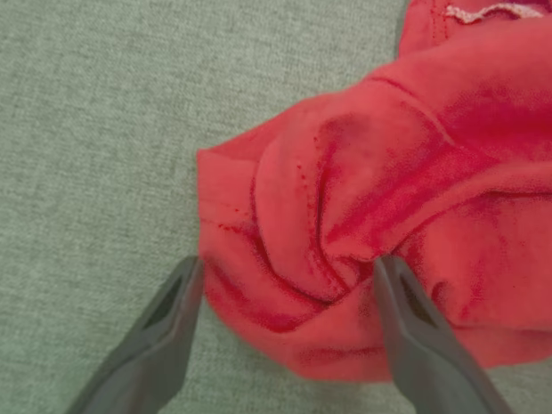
Prompt: Say the depth of the spot at <133, 85>. No need to be exact.
Response: approximately 0.13 m

Prompt: What's the distance to the spot at <317, 395> from the camera position? No need to be exact.
Response: approximately 0.11 m

Prompt: Tell me the distance between the camera and the spot at <244, 267>. No need to be exact.
Response: approximately 0.11 m

Prompt: What's the distance from my viewpoint to the spot at <277, 294>? No need to be exact.
Response: approximately 0.11 m

Prompt: Quick check: how far is the spot at <277, 294> from the spot at <244, 267>? No need to be exact.
Response: approximately 0.01 m

Prompt: In terms of distance to the camera, which is greater: the spot at <131, 114> or the spot at <390, 311>?
Response: the spot at <131, 114>

Prompt: Say the depth of the spot at <377, 231>. No need to be exact.
Response: approximately 0.11 m

Prompt: Please compute the straight-line distance between the spot at <377, 231> and the spot at <133, 85>. No need to be exact.
Response: approximately 0.08 m

